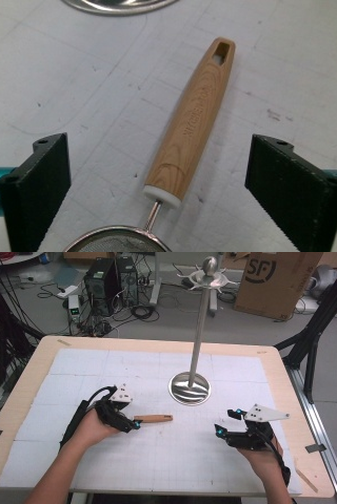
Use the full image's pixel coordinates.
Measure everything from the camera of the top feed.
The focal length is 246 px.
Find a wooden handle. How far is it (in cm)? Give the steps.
Position in the image: (194, 115)
Endpoints: (174, 112), (212, 127)
Apparent size = sqrt((212 - 174)^2 + (127 - 112)^2) = 41 px
Physical size: about 2.3 cm
Distance from the camera = focal length * physical size / apparent size = 246 * 2.3 / 41 = 13.8 cm
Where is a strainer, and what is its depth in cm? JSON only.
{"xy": [180, 149], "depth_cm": 13.0}
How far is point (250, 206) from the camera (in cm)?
13.4
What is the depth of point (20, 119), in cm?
16.8
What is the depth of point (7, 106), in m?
0.17
